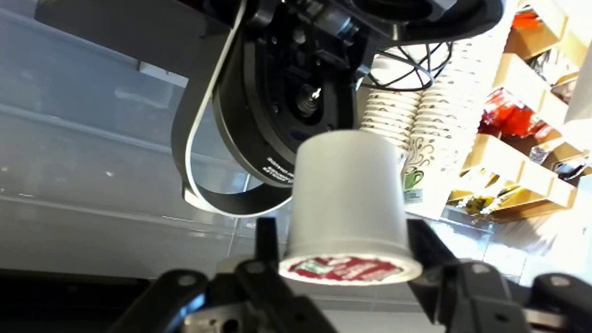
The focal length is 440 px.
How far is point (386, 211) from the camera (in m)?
0.144
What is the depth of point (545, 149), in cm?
102.8
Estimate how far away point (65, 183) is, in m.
0.566
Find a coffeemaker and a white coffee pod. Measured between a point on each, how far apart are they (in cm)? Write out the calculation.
Coffeemaker: at (266, 130), depth ≈ 26.6 cm
White coffee pod: at (348, 190), depth ≈ 14.6 cm
Gap in the image plane ≈ 4.5 cm
Depth gap = 26.6 - 14.6 = 12.0 cm
Total distance = √(gap in the image plane² + depth gap²) = √(4.5² + 12.0²) = 12.8 cm
